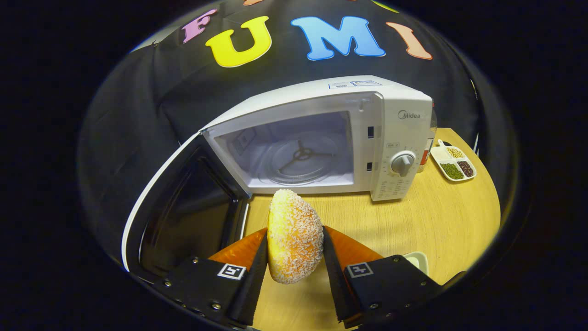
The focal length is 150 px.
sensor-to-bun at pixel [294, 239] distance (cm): 10
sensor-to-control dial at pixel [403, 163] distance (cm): 18
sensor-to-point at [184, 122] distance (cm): 60
